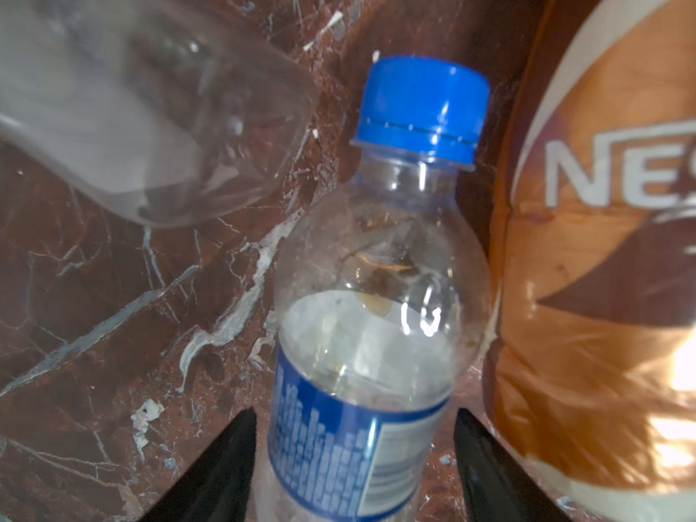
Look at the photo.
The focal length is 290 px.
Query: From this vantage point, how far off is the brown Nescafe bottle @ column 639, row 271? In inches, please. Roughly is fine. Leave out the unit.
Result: 2
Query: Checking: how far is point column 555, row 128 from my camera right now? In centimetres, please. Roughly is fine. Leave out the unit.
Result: 6
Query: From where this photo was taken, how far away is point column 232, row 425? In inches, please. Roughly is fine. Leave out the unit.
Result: 3
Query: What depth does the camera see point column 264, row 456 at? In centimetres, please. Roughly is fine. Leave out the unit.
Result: 12
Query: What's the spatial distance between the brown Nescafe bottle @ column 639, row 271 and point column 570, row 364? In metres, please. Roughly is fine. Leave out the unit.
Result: 0.02
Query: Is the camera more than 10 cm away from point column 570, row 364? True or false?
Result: False.
